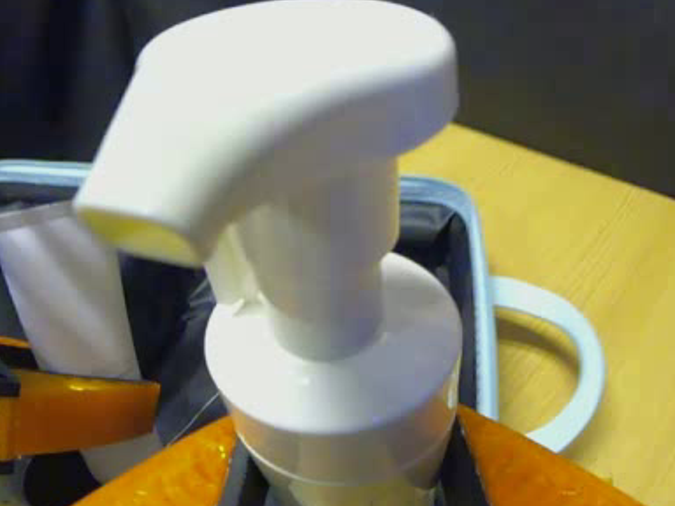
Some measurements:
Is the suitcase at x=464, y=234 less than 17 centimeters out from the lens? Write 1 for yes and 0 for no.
0
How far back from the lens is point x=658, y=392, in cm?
about 33.1 centimeters
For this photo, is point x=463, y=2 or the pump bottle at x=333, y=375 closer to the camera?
the pump bottle at x=333, y=375
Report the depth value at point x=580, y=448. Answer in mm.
about 310 millimeters
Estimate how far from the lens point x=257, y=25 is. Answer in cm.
about 6.7 centimeters
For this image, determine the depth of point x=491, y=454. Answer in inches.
about 4.8 inches
